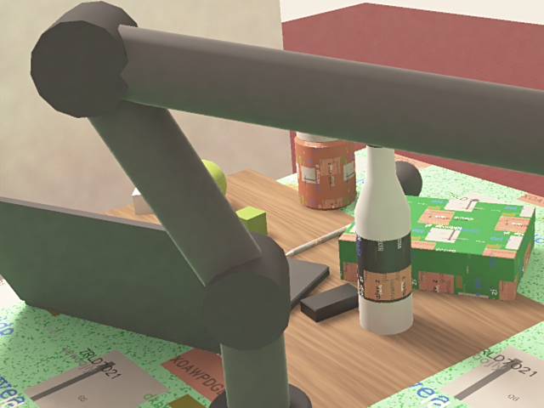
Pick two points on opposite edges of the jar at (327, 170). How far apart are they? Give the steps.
True size: about 8.6 cm
Opposite edges: (297, 172), (355, 169)
Size in pixels = sqrt((355 - 297)^2 + (172 - 169)^2) = 58 px
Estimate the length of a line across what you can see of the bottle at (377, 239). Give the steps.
True size: about 5.8 cm
Opposite edges: (356, 240), (411, 238)
Size in pixels = sqrt((411 - 356)^2 + (240 - 238)^2) = 55 px
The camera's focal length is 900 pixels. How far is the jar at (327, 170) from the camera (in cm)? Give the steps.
Distance from the camera = focal length * true size / size in pixels = 900 * 8.6 / 58 = 133.4 cm
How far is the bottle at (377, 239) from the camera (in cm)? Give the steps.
Distance from the camera = focal length * true size / size in pixels = 900 * 5.8 / 55 = 94.9 cm
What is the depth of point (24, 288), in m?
1.10
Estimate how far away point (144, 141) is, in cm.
70.9
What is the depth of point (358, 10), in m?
6.97
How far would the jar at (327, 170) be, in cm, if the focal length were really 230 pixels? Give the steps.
Distance from the camera = focal length * true size / size in pixels = 230 * 8.6 / 58 = 34.1 cm
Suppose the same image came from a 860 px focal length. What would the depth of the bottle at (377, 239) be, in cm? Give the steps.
Distance from the camera = focal length * true size / size in pixels = 860 * 5.8 / 55 = 90.7 cm
